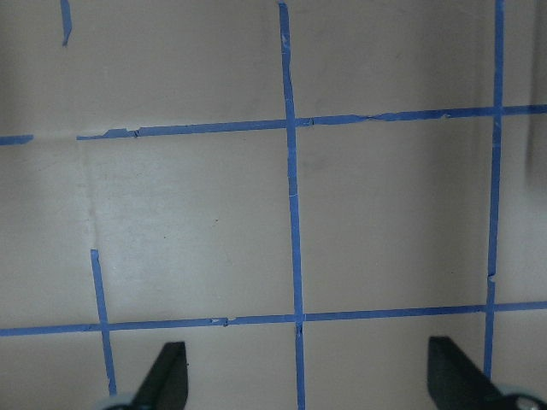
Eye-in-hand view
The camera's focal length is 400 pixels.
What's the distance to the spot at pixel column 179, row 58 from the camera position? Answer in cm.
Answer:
44.7
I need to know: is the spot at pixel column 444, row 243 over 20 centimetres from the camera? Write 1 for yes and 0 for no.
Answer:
1
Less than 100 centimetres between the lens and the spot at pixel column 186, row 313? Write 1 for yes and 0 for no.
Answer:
1
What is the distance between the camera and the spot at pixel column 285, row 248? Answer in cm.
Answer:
48.3
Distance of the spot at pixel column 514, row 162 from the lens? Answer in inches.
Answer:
18.2
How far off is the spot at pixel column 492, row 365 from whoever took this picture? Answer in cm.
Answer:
50.7
